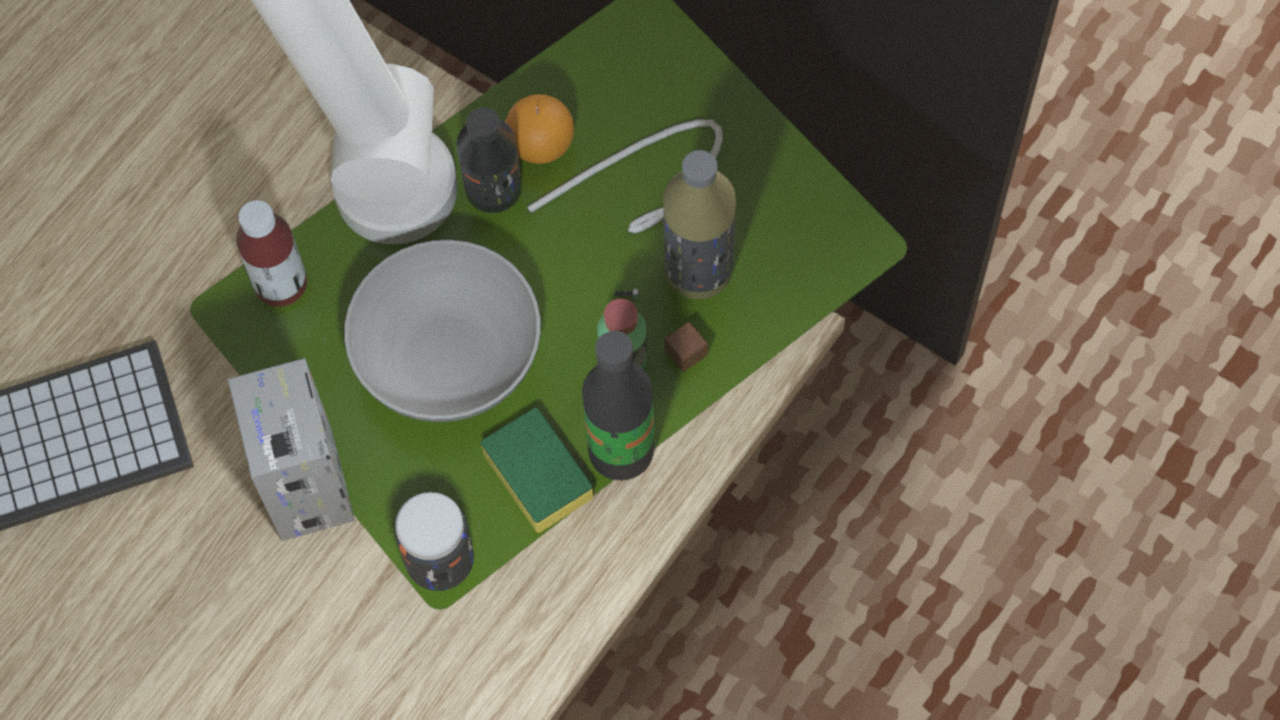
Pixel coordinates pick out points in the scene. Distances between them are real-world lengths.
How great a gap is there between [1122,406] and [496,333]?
102.1cm

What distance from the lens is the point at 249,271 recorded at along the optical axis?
2143 millimetres

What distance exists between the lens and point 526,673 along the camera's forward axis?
2.05m

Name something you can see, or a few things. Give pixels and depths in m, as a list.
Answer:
- bowl (442, 330): 2.180 m
- cube (686, 347): 2.141 m

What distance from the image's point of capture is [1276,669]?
2.75 meters

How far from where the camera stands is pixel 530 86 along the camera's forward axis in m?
2.29

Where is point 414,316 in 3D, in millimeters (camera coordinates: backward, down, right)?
(-2184, -40, -210)

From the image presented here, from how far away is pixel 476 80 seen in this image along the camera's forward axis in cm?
308.9

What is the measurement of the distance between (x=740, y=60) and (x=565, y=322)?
551 millimetres

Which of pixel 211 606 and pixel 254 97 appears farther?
pixel 254 97

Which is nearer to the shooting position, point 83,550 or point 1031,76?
point 83,550

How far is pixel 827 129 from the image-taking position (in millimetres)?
2616

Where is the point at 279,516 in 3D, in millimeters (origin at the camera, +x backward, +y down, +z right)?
(-2049, 136, -314)

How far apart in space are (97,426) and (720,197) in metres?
0.60

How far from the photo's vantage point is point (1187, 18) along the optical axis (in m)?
3.11

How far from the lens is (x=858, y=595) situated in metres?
2.80

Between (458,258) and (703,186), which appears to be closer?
(703,186)

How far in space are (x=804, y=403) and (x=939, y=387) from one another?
0.17m
